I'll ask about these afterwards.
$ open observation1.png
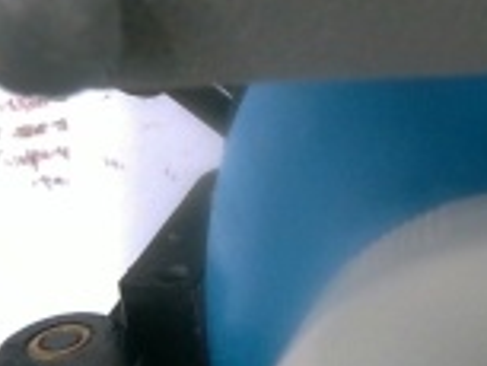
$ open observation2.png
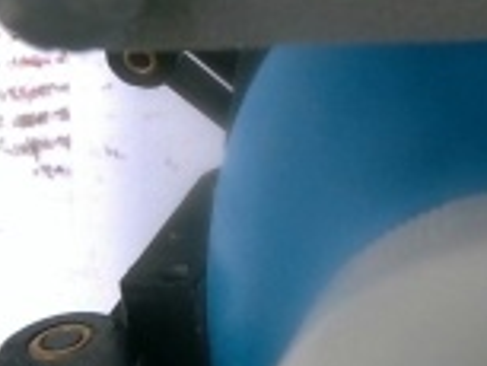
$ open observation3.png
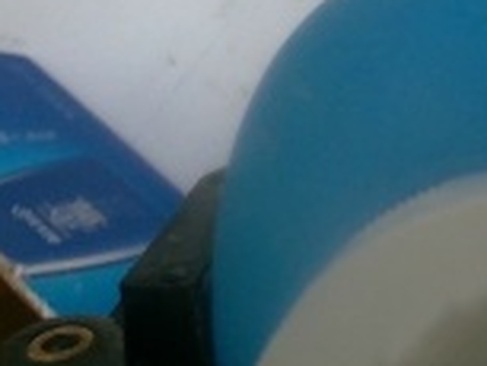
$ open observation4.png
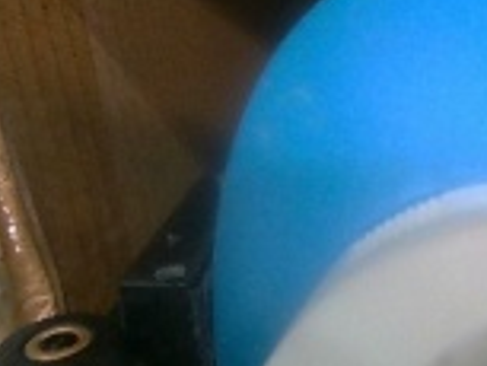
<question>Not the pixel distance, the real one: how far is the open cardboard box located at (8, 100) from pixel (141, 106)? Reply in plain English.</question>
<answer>Going straight from the open cardboard box located at (8, 100) to pixel (141, 106) covers 30 mm.</answer>
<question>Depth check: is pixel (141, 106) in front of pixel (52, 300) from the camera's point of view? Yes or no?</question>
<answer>No</answer>
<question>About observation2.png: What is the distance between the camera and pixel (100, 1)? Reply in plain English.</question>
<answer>The camera sees pixel (100, 1) at a depth of 57 mm.</answer>
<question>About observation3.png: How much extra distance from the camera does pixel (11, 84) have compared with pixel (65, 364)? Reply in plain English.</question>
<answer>From the viewpoint, pixel (11, 84) is farther than pixel (65, 364) by approximately 304 mm.</answer>
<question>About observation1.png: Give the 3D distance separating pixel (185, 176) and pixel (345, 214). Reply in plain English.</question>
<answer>The vector from pixel (185, 176) to pixel (345, 214) has a length of 216 mm.</answer>
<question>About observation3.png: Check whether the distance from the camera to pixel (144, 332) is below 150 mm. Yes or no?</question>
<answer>Yes</answer>
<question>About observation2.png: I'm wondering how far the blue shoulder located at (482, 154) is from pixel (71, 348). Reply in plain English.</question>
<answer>The real-world distance between pixel (71, 348) and the blue shoulder located at (482, 154) is approximately 55 mm.</answer>
